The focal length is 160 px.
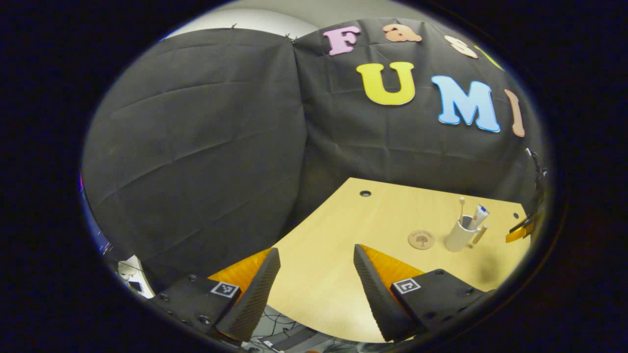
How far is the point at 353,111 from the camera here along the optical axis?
0.850 meters

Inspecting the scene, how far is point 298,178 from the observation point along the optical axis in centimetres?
115.2

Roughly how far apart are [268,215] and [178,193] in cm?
58.5

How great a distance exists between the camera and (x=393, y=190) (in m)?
0.726

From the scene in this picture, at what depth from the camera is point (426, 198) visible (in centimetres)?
60.2

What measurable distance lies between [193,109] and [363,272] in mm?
811

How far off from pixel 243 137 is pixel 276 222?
67.4 cm

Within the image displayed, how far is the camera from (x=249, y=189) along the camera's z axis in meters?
0.818

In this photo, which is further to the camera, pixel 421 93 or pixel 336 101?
pixel 336 101

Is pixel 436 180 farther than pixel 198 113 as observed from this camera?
Yes

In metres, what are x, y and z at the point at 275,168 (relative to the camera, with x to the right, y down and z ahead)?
(-0.234, -0.078, 0.957)

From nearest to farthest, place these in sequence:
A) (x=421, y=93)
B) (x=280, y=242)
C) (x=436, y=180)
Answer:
1. (x=280, y=242)
2. (x=421, y=93)
3. (x=436, y=180)

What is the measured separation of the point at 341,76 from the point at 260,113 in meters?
0.579

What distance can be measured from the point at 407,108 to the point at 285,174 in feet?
2.940

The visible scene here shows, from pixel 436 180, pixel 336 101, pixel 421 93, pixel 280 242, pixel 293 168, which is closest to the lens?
pixel 280 242

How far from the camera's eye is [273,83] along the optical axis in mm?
793

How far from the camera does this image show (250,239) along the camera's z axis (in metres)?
0.850

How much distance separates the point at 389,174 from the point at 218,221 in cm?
101.0

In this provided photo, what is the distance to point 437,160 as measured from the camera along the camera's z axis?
66.3 centimetres

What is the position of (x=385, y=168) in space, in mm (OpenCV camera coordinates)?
(436, -76, 879)

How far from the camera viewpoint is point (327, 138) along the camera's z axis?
3.360ft

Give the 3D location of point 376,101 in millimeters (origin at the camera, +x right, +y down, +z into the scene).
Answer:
(366, -516, 754)

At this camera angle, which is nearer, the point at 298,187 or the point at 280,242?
the point at 280,242
